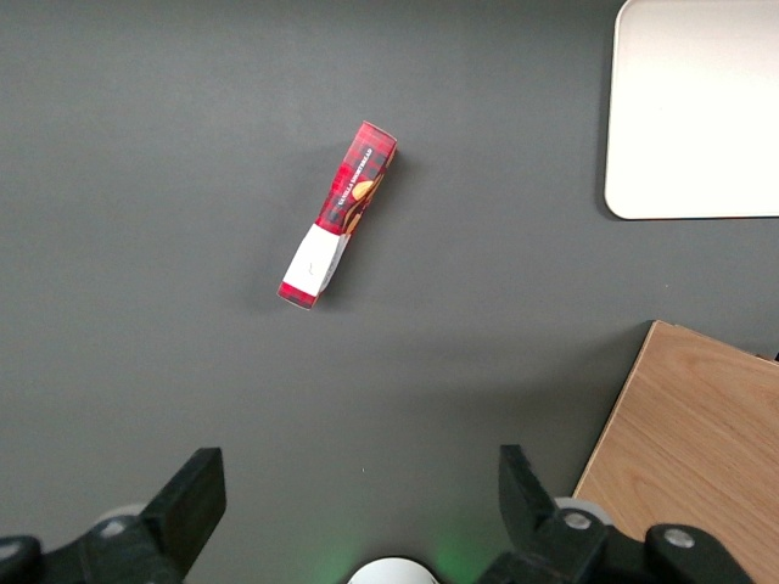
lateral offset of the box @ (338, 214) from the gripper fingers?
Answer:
0.044 m to the left
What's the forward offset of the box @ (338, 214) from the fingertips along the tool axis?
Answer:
Approximately 0.366 m
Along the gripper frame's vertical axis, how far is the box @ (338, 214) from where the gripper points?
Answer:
0.083 m up
